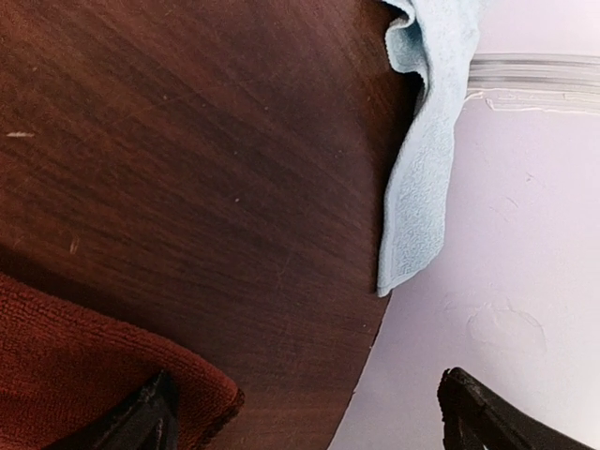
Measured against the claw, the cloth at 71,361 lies left.
